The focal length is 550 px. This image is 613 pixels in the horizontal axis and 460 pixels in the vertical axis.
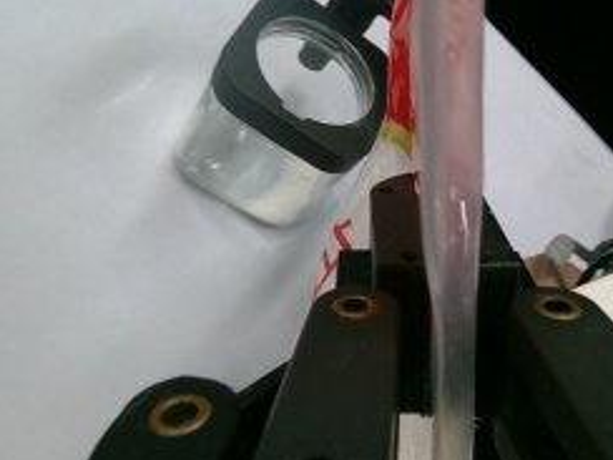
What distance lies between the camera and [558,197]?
409mm

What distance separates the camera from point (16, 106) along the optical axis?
26.0 centimetres

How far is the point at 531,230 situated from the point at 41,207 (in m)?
0.307

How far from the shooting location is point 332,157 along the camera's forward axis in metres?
0.224

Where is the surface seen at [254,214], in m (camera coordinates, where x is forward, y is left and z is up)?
(0.280, 0.025, 0.008)

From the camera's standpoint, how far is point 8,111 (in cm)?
25.8

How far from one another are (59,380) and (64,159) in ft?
0.322

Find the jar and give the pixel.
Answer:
(277, 119)

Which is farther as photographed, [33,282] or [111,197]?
[111,197]

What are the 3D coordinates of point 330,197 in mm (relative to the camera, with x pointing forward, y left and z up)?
(314, -14, 19)

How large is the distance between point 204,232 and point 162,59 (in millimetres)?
102

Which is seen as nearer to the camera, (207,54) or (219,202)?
(219,202)

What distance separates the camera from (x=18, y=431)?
0.705 ft

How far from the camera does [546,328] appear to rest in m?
0.067

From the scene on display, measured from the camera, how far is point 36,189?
250 mm

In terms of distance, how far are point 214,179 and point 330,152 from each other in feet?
0.233

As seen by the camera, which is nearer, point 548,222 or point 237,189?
point 237,189

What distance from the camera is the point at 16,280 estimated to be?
0.234 m
